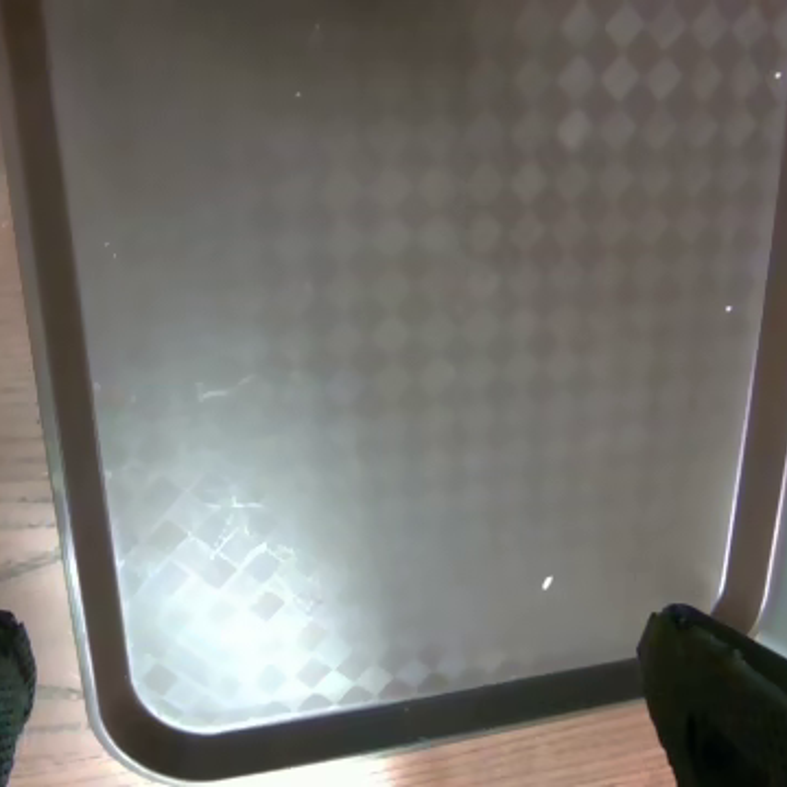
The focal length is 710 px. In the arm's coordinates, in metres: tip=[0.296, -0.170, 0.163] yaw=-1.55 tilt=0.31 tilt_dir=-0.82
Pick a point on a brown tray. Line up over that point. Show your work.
Brown tray: pixel (416, 329)
Going straight down, the gripper lands at: (218, 374)
Offset right in the image ≈ 0.073 m
Offset up in the image ≈ 0.014 m
Image right, in the arm's axes = (cos(yaw), sin(yaw)) = (cos(-1.55), sin(-1.55)) = (0.021, -1.000)
Image up, in the arm's axes = (-sin(yaw), cos(yaw)) = (1.000, 0.021)
Move = offset right × image right + offset up × image up = 0.073 × (0.021, -1.000) + 0.014 × (1.000, 0.021) = (0.016, -0.073) m
Goal = tip + move = (0.296, -0.170) + (0.016, -0.073) = (0.312, -0.243) m
Distance to move = √(0.016² + (-0.073)²) = 0.075 m
Lined up already (within 0.02 m)? 0.075 ≥ 0.02, so no
